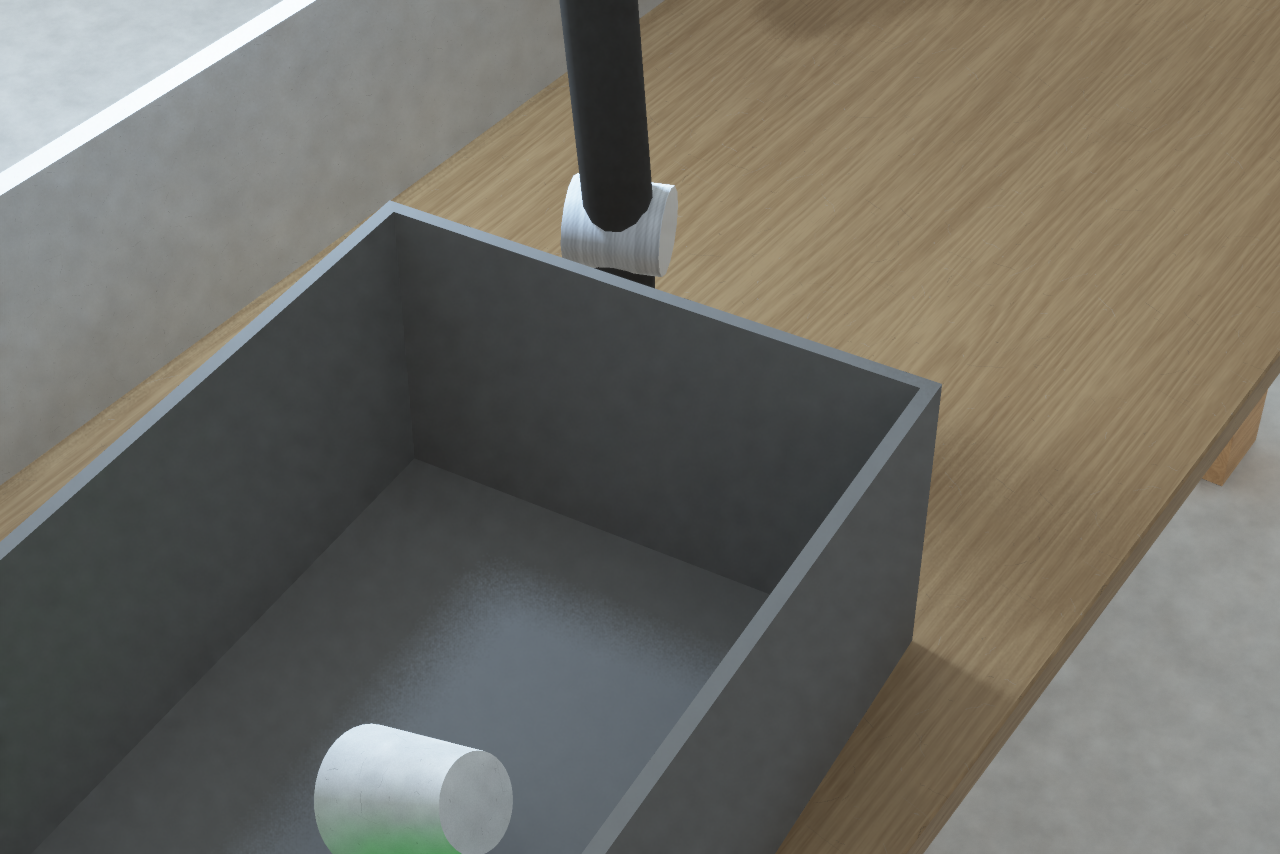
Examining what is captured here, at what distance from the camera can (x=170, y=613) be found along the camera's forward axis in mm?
1374

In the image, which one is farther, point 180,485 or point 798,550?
point 798,550

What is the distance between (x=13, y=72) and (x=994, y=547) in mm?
2458

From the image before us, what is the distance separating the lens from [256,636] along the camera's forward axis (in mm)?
1461

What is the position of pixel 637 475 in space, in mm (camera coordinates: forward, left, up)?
(1490, 2, -33)

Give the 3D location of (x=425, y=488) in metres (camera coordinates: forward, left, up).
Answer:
(1.575, 0.154, -0.044)

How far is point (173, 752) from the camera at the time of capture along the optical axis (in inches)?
54.47

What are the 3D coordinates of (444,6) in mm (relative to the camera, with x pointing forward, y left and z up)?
(1820, 162, 348)

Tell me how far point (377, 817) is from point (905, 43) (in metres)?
1.073

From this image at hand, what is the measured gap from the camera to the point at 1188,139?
1934mm

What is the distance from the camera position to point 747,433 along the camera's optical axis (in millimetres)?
1415

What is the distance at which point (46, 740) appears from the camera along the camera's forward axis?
1298 millimetres

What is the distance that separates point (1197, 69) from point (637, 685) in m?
0.932

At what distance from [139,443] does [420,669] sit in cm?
26.1

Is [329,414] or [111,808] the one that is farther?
[329,414]

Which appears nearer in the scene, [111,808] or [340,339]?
[111,808]

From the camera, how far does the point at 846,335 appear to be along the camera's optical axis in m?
1.718

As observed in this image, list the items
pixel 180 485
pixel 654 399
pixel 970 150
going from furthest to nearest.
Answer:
1. pixel 970 150
2. pixel 654 399
3. pixel 180 485

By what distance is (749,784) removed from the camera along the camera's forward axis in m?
1.230

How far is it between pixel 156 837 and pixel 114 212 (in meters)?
0.478

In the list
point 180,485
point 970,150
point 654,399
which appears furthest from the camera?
point 970,150

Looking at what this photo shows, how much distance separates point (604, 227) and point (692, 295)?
7.54 inches

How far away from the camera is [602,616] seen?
4.844 ft
